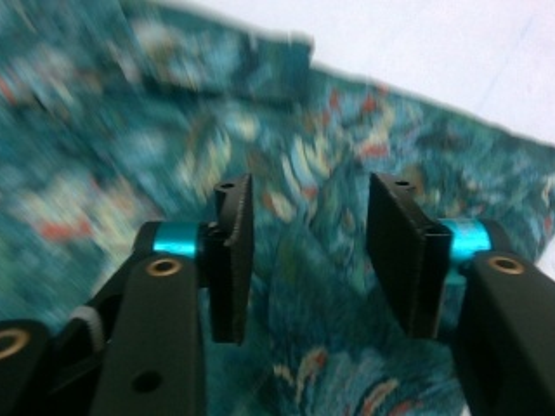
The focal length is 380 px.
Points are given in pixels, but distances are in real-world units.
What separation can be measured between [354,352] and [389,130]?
11.6cm

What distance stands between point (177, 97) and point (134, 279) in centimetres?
17.3

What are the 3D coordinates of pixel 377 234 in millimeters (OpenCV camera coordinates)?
(28, 7, 105)

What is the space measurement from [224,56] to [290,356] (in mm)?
175

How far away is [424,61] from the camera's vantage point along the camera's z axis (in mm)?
240

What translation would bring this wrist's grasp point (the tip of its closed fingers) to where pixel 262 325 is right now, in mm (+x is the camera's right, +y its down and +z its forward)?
(-13, 35, 19)

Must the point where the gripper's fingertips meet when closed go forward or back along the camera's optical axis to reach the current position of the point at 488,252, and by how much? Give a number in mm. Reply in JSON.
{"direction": "back", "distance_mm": 38}

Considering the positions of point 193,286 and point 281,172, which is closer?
point 193,286

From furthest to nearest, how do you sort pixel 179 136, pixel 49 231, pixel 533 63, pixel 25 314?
1. pixel 533 63
2. pixel 179 136
3. pixel 49 231
4. pixel 25 314

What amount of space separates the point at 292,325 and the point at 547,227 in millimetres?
120

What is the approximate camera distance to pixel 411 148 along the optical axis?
184 millimetres

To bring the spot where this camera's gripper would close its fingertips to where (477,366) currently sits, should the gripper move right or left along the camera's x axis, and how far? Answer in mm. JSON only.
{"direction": "right", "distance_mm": 27}

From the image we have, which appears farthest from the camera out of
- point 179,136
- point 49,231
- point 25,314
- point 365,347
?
point 179,136

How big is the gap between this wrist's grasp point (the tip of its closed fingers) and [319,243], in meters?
0.046

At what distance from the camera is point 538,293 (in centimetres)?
6.3

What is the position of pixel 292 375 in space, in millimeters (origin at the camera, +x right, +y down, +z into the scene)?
(5, 58, 131)

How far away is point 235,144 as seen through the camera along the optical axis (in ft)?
0.636

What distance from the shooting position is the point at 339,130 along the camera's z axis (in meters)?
0.194

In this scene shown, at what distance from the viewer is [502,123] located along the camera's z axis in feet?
0.671

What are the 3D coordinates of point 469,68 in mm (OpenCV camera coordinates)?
(119, -87, 234)

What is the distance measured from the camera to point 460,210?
0.164m

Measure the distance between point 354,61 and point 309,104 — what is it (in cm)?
6.4

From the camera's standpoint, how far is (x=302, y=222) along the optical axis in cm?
16.5

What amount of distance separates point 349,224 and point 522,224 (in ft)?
0.236

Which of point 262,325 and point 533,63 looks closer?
point 262,325

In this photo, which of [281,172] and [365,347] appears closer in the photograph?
[365,347]

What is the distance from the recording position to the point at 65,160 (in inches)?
7.97
